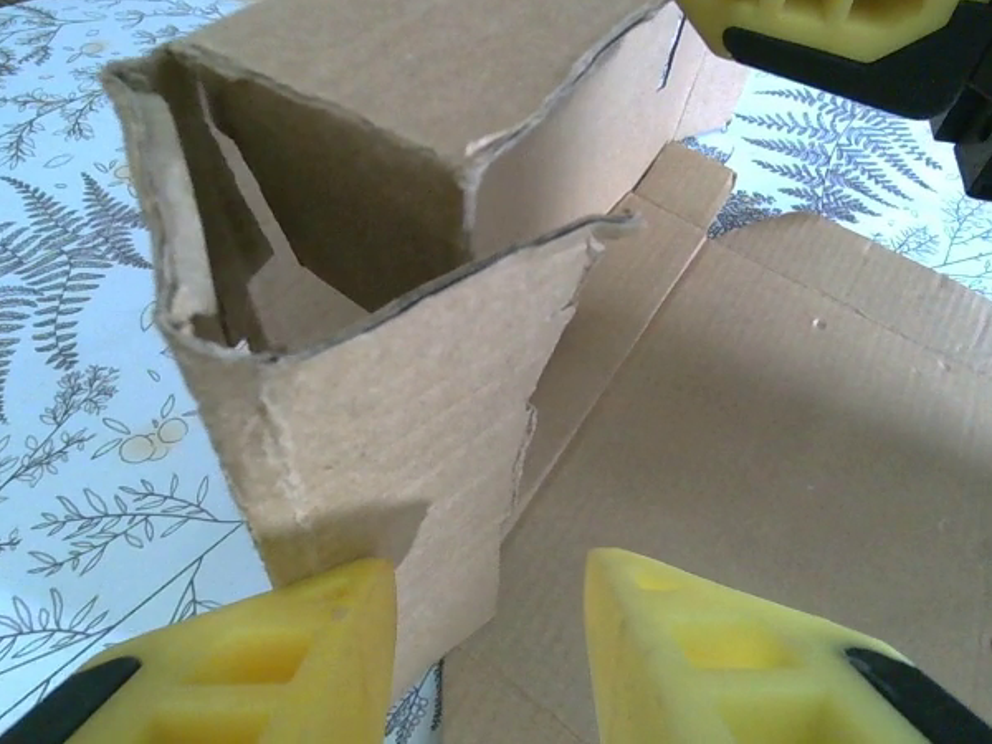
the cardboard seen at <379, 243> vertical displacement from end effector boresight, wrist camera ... 5.1 cm up.
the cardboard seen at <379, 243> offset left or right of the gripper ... 1.3 cm to the left.
